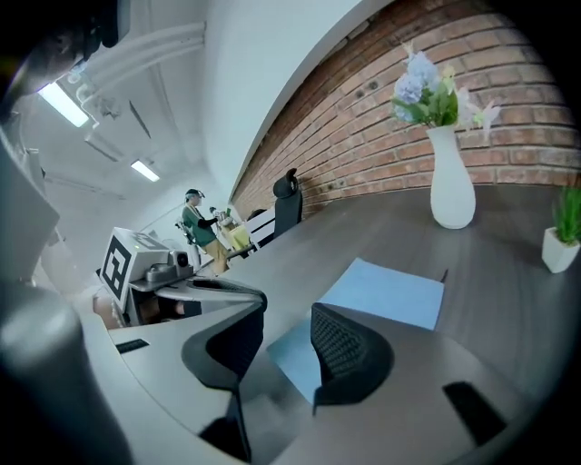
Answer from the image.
depth at the spot at pixel (328, 216):
622mm
the spot at pixel (314, 151) z distance from camera:
755mm
the spot at pixel (406, 190) camera range:
450mm
the spot at pixel (232, 149) z-depth:
1377mm
nearer of the spot at pixel (222, 149) and the spot at pixel (218, 321):
the spot at pixel (218, 321)
the spot at pixel (196, 280) depth value:
147mm
Euclidean distance the spot at pixel (218, 321) to the spot at pixel (314, 151):
924mm
